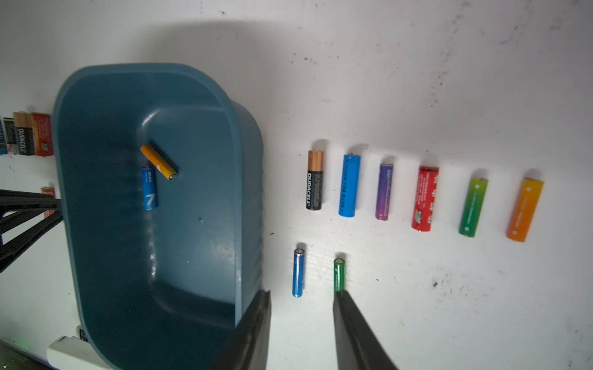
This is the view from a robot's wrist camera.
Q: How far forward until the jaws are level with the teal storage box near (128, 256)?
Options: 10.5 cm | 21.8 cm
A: 10.5 cm
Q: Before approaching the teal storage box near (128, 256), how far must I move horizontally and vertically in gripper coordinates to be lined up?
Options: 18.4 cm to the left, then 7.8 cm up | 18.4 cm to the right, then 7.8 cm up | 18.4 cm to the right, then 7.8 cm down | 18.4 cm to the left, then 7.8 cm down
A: 18.4 cm to the left, then 7.8 cm down
